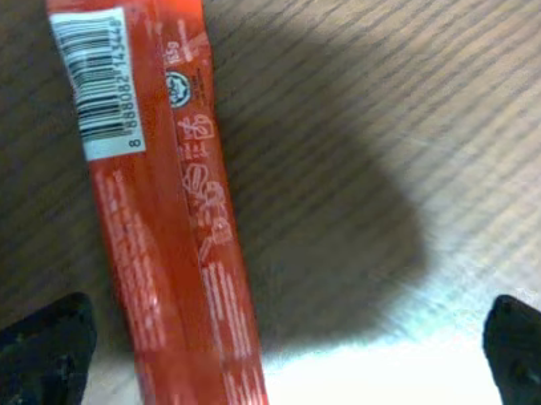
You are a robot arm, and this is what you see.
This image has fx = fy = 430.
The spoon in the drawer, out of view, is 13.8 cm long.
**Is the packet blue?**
No, it's red.

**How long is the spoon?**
The spoon is 13.8 cm long.

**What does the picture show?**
A slim red packet with a barcode lies on a wood-grain surface, with dark gripper tips at the lower edges.

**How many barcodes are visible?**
Just one.

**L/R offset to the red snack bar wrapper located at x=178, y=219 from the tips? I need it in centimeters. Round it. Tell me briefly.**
Approximately 2cm to the left.

